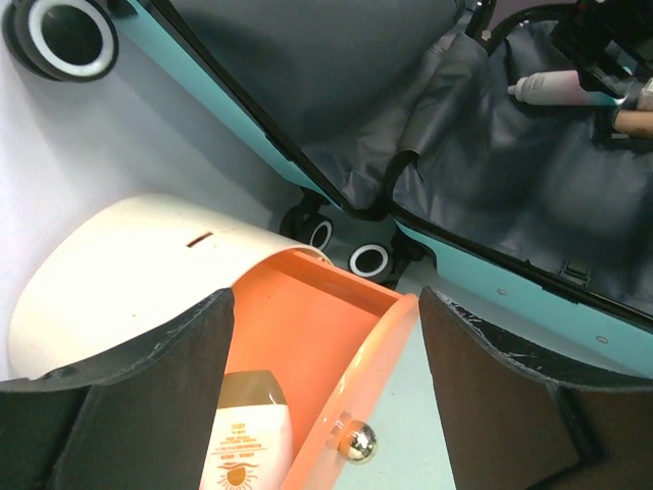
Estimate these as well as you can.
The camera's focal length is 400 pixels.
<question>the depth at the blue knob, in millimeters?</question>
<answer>I'd need a view that shows the blue knob, and this one doesn't.</answer>
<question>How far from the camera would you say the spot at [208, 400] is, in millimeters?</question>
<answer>122 millimetres</answer>
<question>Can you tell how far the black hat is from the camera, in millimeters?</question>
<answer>No black hat in view, so I can't say.</answer>
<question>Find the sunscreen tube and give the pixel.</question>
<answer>[244, 439]</answer>
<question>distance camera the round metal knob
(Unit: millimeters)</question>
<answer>223 millimetres</answer>
